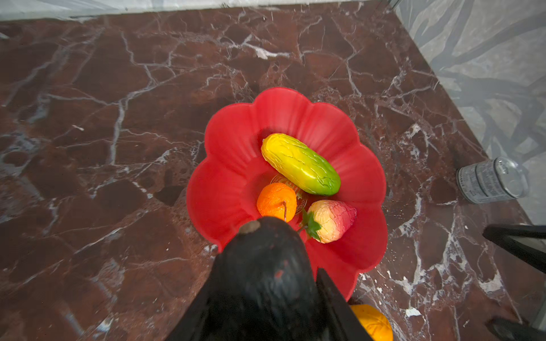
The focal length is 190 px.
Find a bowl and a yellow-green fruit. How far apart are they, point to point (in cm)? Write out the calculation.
Bowl: at (228, 180), depth ≈ 24.0 cm
Yellow-green fruit: at (294, 160), depth ≈ 24.3 cm
Offset across the image ≈ 8.7 cm
Depth offset = 24.3 - 24.0 = 0.3 cm
Straight-line distance = √(offset across the image² + depth offset²) = √(8.7² + 0.3²) = 8.7 cm
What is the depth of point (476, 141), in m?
0.452
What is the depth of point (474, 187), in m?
0.364
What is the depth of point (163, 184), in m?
0.235
